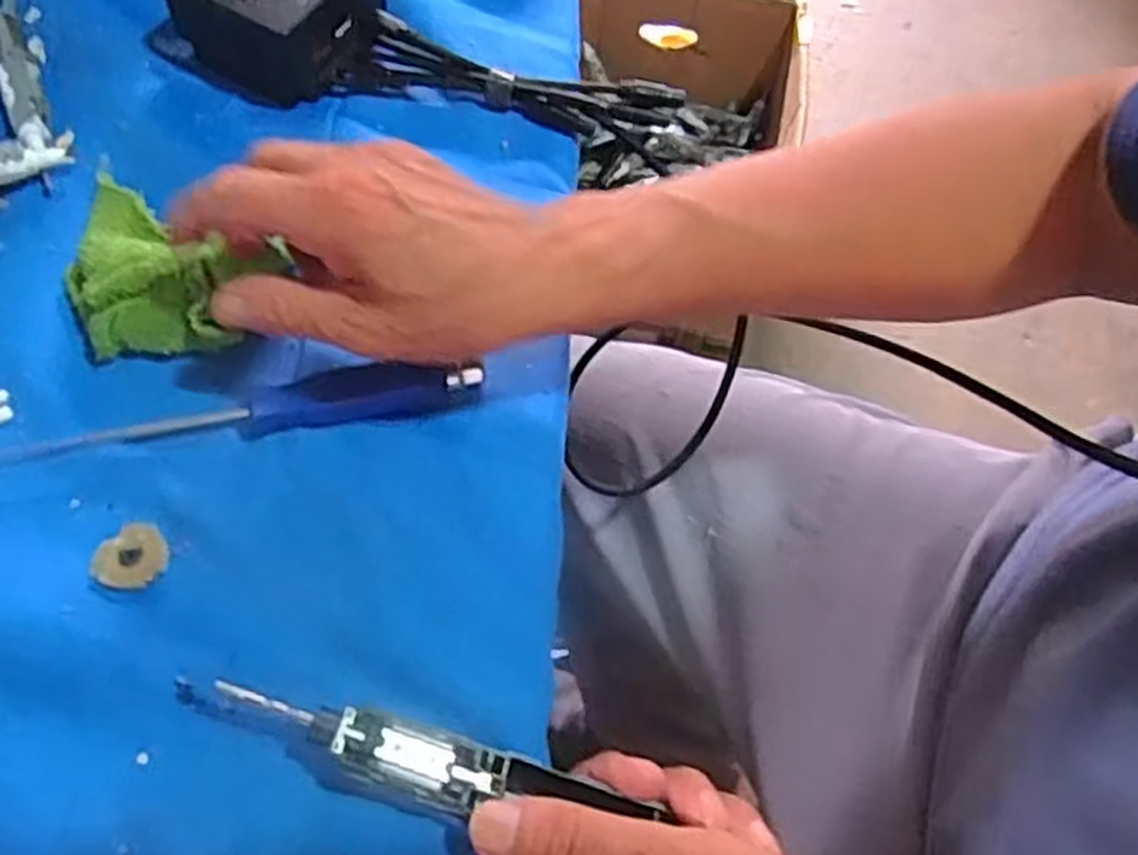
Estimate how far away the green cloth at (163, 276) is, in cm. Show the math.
Edge pixels: (94, 189), (292, 265)
Actual size ≈ 8.7 cm
Size in pixels = √((292 − 94)² + (265 − 189)²) = 212 px
Focal length ≈ 940 px
Depth = focal length × actual size ÷ size in pixels = 940 × 8.7 ÷ 212 = 38.6 cm
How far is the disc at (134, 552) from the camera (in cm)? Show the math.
Edge pixels: (92, 556), (170, 556)
Actual size ≈ 2.8 cm
Size in pixels = 170 − 92 = 78 px
Depth = focal length × actual size ÷ size in pixels = 940 × 2.8 ÷ 78 = 33.7 cm
